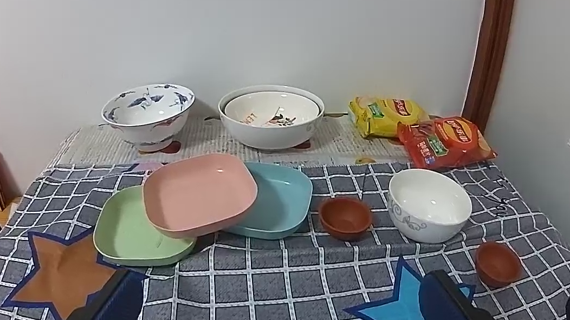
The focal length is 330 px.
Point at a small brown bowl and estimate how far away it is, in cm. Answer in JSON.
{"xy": [345, 217], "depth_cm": 44.7}
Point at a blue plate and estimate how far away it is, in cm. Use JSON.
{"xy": [282, 203], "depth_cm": 48.5}
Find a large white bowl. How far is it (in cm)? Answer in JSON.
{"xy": [270, 105], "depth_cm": 68.6}
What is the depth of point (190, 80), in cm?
66.6
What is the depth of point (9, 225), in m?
0.394
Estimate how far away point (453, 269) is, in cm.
38.1
